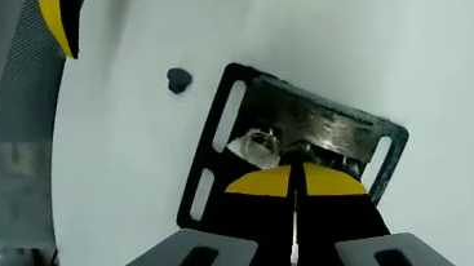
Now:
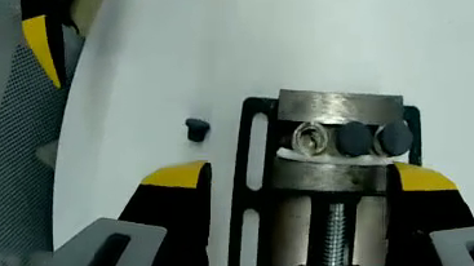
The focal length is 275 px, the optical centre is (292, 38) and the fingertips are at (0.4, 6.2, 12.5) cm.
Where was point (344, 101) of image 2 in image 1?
[313, 118]
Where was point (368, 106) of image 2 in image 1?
[339, 131]
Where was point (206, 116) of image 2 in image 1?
[190, 69]
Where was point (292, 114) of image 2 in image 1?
[260, 112]
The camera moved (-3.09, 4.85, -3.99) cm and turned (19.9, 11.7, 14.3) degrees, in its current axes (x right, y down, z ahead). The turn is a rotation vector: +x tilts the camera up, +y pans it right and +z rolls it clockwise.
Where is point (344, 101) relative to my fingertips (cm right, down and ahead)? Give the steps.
Match in image 1: (313, 118)
Lens distortion: small
With the camera's turn undone = (313, 118) rotated by (-19.9, -11.7, -14.3) degrees = (291, 235)
Disparity in y = 235 - 101 = 134 px
Pixels from centre = 235 - 38 = 197 px
Depth = (focal length * move down - pixels from centre * move ahead) / disparity = (275 * 4.85 - 197 * (-3.99)) / 134 = (1333.75 - (-786.03)) / 134 = 2119.78 / 134 = 15.8 cm
Right of the camera = (x - centre x) * depth / focal length = (344 - 292) * 15.8 / 275 = 3.0 cm
Down from the camera = (y - centre y) * depth / focal length = (101 - 38) * 15.8 / 275 = 3.6 cm
From the fingertips = (right, down, depth) - fingertips = (3.0, 3.6, 15.8) - (0.4, 6.2, 12.5) = (2.6, -2.6, 3.3) cm
Between the fingers? no
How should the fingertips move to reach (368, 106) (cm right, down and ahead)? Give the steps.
Match in image 1: (339, 131)
Lens distortion: small
With the camera's turn undone = (339, 131) rotated by (-19.9, -11.7, -14.3) degrees = (324, 241)
Disparity in y = 241 - 106 = 135 px
Pixels from centre = 241 - 38 = 203 px
Depth = (focal length * move down - pixels from centre * move ahead) / disparity = (275 * 4.85 - 203 * (-3.99)) / 135 = (1333.75 - (-809.97)) / 135 = 2143.72 / 135 = 15.9 cm
Right of the camera ~ 4.6 cm
Down from the camera ~ 4.1 cm
From the fingertips = (right, down, depth) - fingertips = (4.6, 4.1, 15.9) - (0.4, 6.2, 12.5) = (4.2, -2.1, 3.4) cm
Between the fingers? no
